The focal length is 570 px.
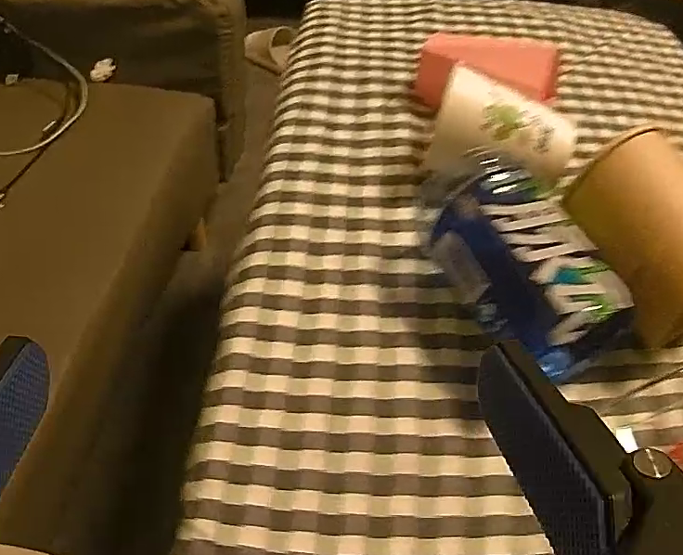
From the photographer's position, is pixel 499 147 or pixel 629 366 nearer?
pixel 629 366

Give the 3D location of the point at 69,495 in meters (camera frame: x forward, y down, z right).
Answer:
(0.525, 0.241, -0.275)

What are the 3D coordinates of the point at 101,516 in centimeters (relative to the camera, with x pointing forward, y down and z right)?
(67.2, 33.2, -30.5)

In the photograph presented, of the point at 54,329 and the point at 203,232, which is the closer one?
the point at 54,329

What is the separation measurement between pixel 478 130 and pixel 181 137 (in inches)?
20.98

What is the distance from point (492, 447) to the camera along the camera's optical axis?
24.8 centimetres

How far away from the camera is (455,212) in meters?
0.262

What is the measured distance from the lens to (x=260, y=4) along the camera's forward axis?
1587 mm

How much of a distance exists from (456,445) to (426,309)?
0.250ft

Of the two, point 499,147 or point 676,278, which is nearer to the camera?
point 676,278

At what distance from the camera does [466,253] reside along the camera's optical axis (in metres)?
0.257

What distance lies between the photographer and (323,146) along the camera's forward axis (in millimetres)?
374

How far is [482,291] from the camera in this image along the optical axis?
25.0 cm

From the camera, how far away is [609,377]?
0.269m

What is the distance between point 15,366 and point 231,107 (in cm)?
79.6

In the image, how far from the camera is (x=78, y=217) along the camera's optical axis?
0.619m

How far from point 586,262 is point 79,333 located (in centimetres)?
47.5

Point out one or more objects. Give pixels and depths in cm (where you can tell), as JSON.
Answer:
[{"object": "pink box", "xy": [487, 68]}, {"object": "white paper cup", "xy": [501, 128], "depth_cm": 30.6}]
